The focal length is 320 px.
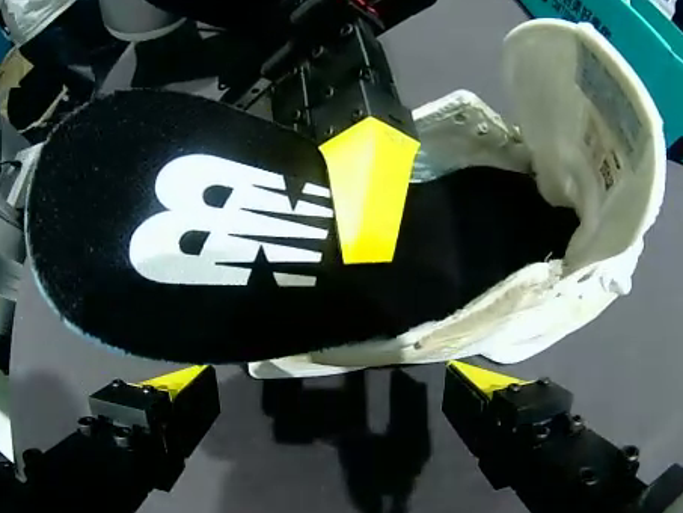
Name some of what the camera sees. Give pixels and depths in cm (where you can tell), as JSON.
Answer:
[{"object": "shoe", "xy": [581, 118]}, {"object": "black insole", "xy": [190, 246], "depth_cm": 5.4}]

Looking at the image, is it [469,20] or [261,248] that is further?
[469,20]

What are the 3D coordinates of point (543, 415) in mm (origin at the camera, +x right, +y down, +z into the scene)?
(54, 42, 65)

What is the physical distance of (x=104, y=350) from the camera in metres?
0.183

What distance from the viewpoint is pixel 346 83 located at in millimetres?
85

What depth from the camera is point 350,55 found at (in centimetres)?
8.7

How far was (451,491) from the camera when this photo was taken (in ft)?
0.496

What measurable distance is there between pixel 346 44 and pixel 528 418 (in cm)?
12.4

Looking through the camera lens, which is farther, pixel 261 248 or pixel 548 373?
pixel 548 373

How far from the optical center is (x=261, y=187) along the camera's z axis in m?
0.069

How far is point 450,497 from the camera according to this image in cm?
15.0

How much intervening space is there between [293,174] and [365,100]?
28 mm

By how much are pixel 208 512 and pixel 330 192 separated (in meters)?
0.212

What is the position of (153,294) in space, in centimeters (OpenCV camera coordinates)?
(-3.2, 0.7, 4.7)

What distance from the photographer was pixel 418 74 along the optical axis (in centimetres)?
26.5

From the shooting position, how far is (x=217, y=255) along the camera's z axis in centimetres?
5.9

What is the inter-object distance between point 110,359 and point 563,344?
324mm

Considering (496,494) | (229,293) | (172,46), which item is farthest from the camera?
(172,46)
